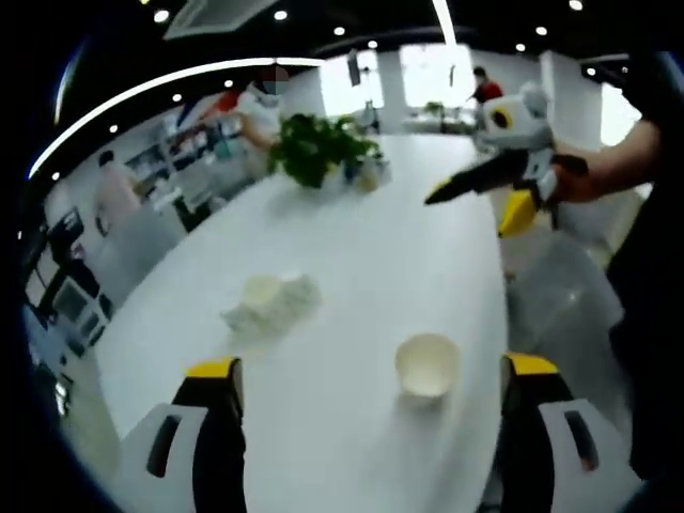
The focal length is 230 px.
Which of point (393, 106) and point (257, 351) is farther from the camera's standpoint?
point (393, 106)

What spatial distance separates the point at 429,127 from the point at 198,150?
14.393 feet

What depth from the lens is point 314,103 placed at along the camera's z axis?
14.055 feet

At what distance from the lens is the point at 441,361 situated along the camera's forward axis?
0.214 metres

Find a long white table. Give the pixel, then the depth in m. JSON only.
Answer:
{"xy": [354, 257], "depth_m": 0.519}

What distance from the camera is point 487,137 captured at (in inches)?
8.94

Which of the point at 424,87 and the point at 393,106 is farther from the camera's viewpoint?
the point at 393,106

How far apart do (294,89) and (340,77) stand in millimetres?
1208

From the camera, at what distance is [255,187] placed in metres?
1.121

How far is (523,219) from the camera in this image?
150 mm

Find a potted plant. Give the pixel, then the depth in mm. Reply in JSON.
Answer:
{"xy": [320, 150], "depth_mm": 647}

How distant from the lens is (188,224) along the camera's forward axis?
2088 mm

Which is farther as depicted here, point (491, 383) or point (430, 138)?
point (430, 138)

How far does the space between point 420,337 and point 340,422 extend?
16.4 cm

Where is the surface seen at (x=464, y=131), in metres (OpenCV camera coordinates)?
(1.332, -1.770, 2.503)

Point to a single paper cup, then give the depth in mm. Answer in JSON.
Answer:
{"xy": [429, 367], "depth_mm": 213}

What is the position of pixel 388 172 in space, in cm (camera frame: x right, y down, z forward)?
(8.7, -34.8, 82.8)

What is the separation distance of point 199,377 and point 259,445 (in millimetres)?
274

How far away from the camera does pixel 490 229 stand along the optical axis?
531 millimetres

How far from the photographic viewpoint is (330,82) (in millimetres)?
3910
